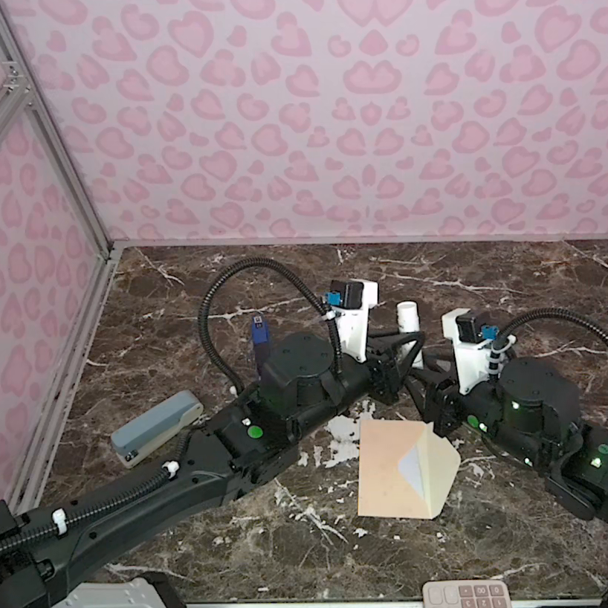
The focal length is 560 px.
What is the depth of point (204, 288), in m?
1.158
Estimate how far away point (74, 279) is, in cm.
117.4
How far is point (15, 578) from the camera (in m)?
0.401
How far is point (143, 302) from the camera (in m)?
1.134
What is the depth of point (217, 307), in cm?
112.4
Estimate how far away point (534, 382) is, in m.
0.540
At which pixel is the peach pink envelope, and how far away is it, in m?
(405, 472), 0.902 m
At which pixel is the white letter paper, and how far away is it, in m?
(408, 464), 0.902 m
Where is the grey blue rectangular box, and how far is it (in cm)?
(132, 441), 87.7 cm
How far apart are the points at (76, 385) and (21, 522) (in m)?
0.634
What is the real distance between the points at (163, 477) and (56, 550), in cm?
9.7
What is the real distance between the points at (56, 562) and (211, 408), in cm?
55.6
